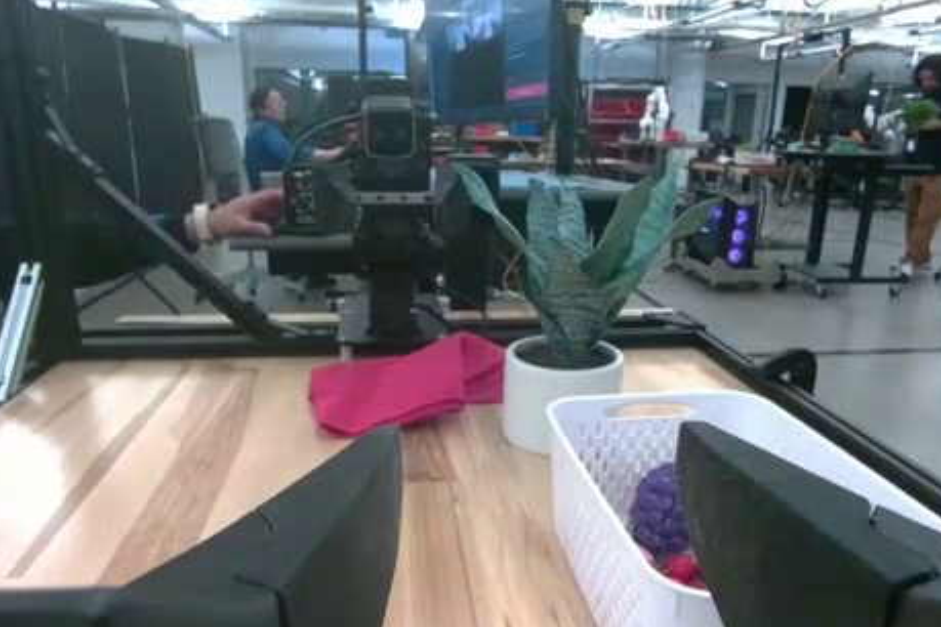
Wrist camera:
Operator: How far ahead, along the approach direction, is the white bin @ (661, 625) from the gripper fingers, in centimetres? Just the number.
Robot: 11.1
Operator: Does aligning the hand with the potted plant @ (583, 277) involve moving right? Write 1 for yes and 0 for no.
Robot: 1
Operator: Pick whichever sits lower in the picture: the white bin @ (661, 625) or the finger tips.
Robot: the white bin @ (661, 625)
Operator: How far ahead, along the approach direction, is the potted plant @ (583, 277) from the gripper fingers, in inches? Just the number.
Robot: 14.7
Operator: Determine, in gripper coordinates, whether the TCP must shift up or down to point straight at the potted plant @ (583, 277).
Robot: down
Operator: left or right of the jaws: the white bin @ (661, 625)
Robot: right
